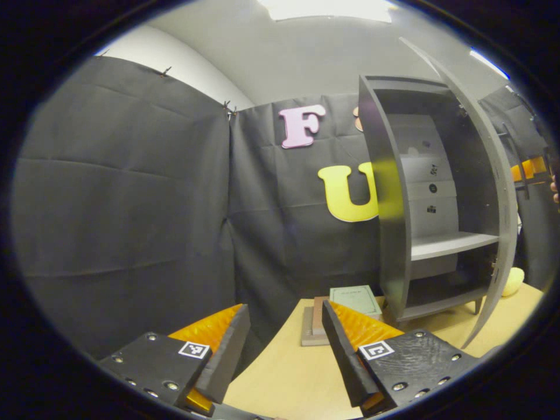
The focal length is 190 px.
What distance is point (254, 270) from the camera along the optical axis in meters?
1.011

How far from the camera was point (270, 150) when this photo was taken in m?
1.060

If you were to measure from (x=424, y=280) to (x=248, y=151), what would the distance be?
1219mm

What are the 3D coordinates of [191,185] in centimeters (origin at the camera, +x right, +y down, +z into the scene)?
(-43.5, -13.4, 83.0)

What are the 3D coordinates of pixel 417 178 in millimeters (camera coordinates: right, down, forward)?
(574, -154, 617)

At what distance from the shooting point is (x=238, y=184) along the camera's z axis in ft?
3.517

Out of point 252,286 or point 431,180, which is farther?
point 252,286

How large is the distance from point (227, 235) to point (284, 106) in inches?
40.33

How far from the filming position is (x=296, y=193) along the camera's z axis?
0.979 m

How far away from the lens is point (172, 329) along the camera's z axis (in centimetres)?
51.0

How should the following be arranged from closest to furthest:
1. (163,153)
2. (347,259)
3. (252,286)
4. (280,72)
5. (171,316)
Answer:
1. (171,316)
2. (163,153)
3. (347,259)
4. (252,286)
5. (280,72)

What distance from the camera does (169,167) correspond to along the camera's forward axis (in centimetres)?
71.1

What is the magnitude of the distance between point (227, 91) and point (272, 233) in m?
2.117

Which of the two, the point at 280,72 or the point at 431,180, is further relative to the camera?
the point at 280,72

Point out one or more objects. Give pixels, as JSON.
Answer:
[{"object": "cabinet door", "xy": [507, 206]}]

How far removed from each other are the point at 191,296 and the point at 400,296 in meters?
0.799

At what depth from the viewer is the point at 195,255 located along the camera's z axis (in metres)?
0.768

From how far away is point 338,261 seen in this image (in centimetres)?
87.6
